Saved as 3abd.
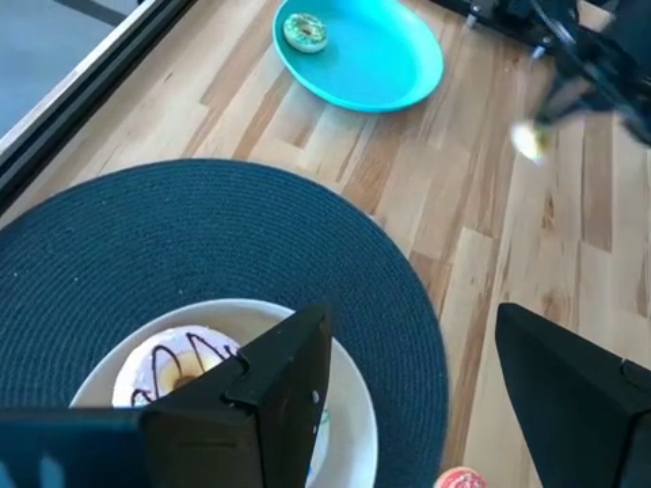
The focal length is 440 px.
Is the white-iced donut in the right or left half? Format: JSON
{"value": "left"}
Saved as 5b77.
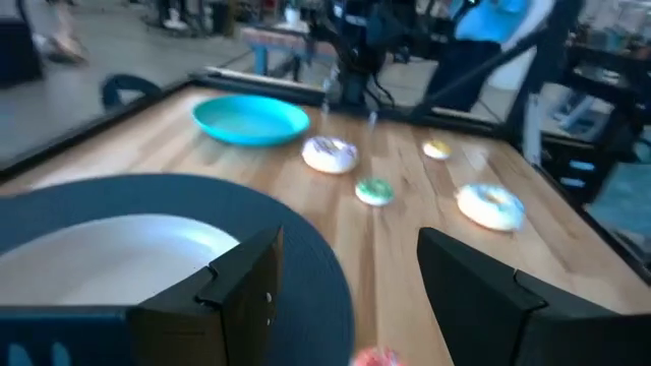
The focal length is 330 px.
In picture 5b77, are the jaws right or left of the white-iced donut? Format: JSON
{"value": "left"}
